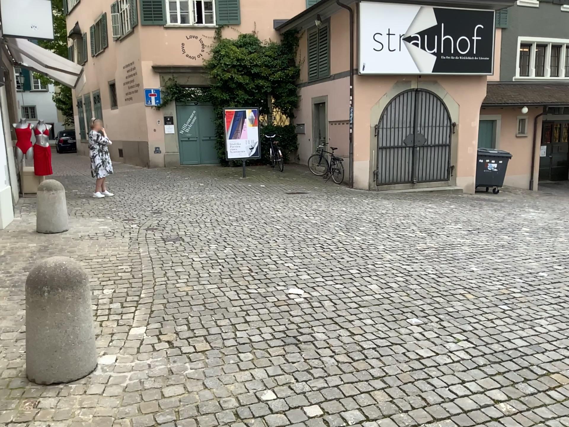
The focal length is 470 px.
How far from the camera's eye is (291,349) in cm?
317

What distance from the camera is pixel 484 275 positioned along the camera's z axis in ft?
16.3

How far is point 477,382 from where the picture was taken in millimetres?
2824

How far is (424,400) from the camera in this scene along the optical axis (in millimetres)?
2631

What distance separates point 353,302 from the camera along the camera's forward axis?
408 cm

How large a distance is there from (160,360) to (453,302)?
101 inches

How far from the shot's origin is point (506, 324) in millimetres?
3693

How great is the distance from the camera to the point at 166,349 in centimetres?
313

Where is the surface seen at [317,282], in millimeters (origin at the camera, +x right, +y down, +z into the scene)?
(371, 668, 4590)

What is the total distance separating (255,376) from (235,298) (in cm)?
133

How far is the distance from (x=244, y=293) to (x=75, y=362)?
1.74 m

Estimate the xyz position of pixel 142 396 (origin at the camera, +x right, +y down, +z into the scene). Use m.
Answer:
(-0.75, 1.00, 2.58)

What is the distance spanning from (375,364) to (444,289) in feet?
5.93

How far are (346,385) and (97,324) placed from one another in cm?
187

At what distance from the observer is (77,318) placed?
2711 mm

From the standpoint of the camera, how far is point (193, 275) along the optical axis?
4.66m

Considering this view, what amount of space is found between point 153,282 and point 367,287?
2.02 meters

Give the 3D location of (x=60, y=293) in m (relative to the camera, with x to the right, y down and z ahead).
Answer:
(-1.23, 0.45, 2.65)
